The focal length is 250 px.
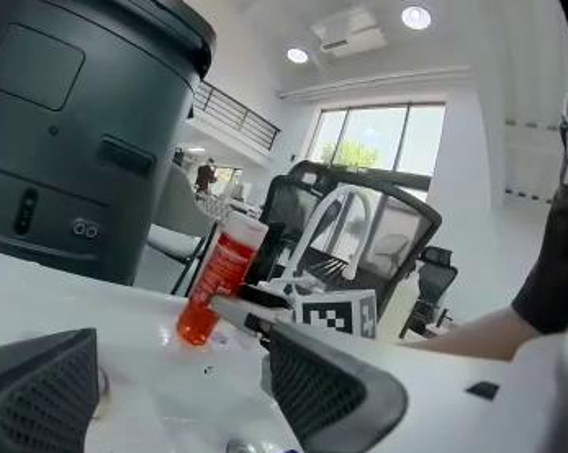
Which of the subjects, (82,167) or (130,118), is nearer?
(82,167)

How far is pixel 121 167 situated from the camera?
38.2cm

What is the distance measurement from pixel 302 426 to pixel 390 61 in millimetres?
6107

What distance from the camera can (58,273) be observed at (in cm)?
24.5

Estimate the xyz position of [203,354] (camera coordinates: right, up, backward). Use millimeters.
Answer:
(-110, -199, -346)

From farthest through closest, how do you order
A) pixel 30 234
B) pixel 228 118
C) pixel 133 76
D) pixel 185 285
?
pixel 228 118
pixel 185 285
pixel 133 76
pixel 30 234

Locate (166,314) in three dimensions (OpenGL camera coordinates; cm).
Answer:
(-18.0, -14.8, -35.7)

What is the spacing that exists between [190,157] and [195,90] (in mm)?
5746

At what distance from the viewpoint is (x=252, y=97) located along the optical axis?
603.1 centimetres

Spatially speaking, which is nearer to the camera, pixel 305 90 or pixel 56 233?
pixel 56 233

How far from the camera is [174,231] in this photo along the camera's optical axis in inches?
38.24

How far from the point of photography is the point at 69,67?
0.833ft

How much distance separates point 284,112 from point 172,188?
6.734m

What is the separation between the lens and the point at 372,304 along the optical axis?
295 mm

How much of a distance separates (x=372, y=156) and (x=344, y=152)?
72.1 cm

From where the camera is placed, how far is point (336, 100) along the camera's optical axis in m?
6.119

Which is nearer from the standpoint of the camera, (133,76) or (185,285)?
(133,76)

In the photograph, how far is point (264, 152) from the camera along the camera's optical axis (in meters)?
6.928

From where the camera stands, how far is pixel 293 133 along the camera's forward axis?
6750 millimetres

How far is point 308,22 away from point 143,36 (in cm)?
568.0

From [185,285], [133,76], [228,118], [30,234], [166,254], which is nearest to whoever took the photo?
[30,234]

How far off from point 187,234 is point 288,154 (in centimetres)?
615.1

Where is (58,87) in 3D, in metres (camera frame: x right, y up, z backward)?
(-0.345, 0.234, -0.250)
